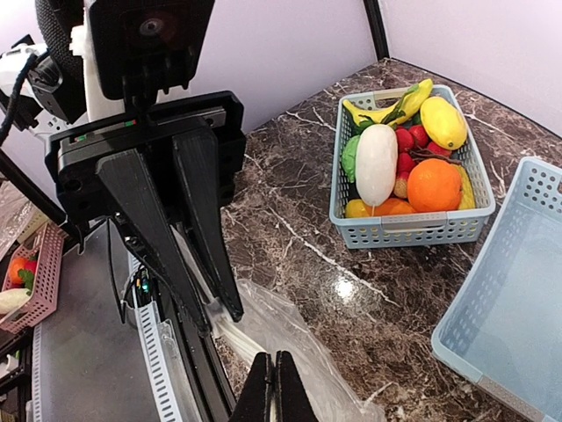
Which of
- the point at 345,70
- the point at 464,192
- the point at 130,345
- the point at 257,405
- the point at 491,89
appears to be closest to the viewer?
the point at 257,405

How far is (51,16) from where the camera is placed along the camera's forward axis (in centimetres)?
11.2

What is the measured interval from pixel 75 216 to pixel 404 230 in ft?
1.139

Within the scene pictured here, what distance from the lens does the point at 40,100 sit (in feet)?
0.630

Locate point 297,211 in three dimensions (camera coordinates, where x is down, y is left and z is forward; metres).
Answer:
(-0.001, -0.041, 0.505)

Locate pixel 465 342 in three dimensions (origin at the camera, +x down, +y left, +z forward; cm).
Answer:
(15.1, -22.4, 27.7)

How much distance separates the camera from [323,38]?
69.0 cm

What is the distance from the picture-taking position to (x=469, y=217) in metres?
0.292

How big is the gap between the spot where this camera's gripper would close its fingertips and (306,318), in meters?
0.304

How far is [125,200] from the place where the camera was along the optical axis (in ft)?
0.343

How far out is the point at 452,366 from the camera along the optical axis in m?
0.211

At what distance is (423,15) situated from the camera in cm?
55.1

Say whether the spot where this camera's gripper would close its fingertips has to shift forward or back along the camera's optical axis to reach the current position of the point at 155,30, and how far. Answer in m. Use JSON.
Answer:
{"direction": "back", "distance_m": 0.021}

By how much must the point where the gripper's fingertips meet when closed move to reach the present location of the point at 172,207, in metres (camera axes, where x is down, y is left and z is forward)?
(-0.054, 0.047, 0.043)

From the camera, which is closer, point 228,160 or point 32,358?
point 228,160

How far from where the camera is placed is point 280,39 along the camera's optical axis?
0.647m

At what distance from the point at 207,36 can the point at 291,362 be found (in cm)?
66.8

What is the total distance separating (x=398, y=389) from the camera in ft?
0.921

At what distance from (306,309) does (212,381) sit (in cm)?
16.7

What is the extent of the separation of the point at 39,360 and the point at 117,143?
71.6cm

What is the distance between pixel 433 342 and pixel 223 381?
0.272 metres

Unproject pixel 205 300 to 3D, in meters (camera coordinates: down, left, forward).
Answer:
(0.035, 0.027, 0.114)

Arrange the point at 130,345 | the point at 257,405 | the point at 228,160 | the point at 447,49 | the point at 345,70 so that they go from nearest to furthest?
the point at 257,405 < the point at 228,160 < the point at 130,345 < the point at 447,49 < the point at 345,70

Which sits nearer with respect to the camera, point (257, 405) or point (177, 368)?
point (257, 405)

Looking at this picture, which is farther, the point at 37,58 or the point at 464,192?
the point at 464,192

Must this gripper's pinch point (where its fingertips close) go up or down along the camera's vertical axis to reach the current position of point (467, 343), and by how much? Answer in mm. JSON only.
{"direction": "down", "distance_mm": 101}

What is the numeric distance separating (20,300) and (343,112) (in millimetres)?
827
